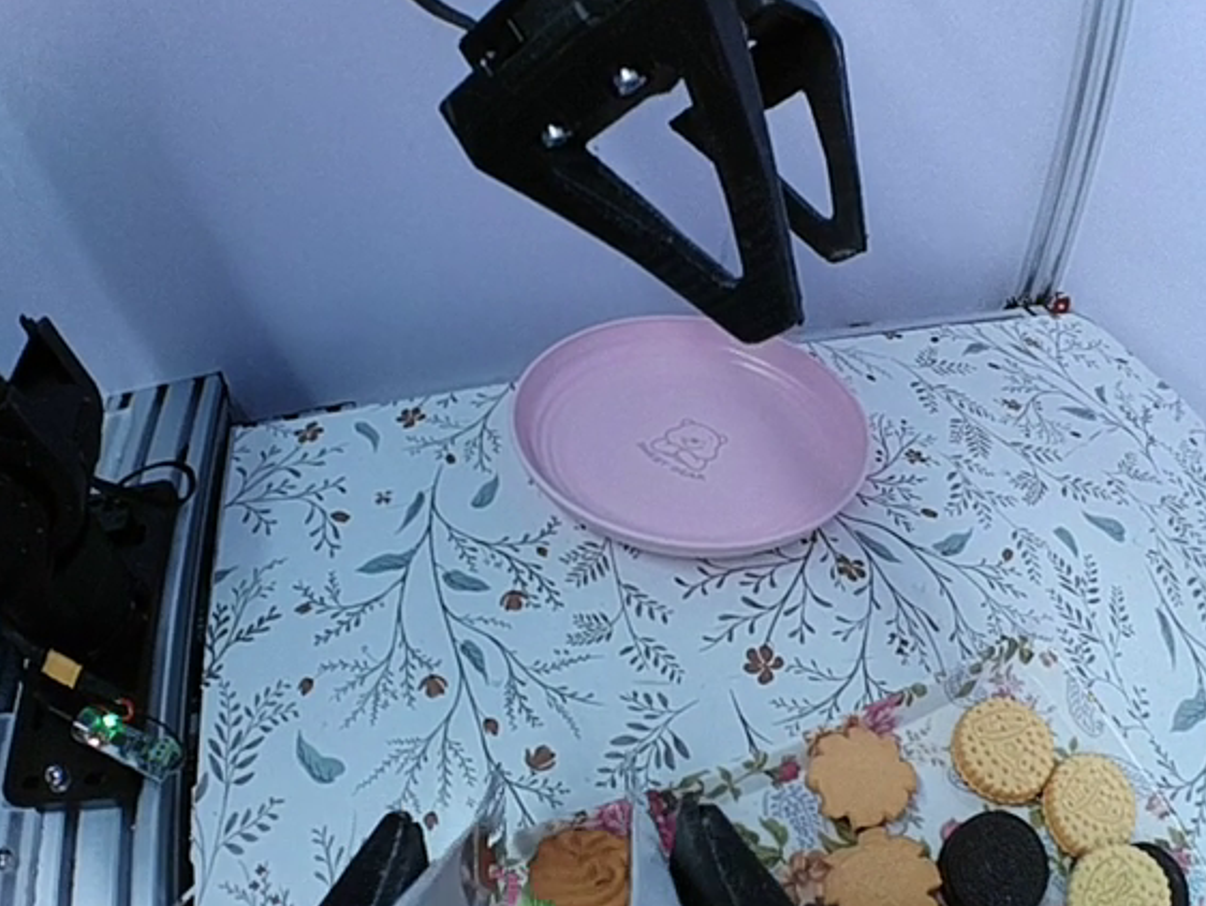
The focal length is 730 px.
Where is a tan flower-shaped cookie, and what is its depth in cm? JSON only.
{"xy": [861, 776], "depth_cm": 24.0}
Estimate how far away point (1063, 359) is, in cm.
47.3
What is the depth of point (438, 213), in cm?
45.4
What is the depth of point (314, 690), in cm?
29.8
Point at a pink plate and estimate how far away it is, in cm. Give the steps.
Position in the image: (683, 439)
Endpoints: (518, 436), (868, 436)
Size in pixels = 868 - 518 = 350 px
Physical size ~ 19.2 cm
Depth = focal length * physical size / size in pixels = 730 * 19.2 / 350 = 40.0 cm
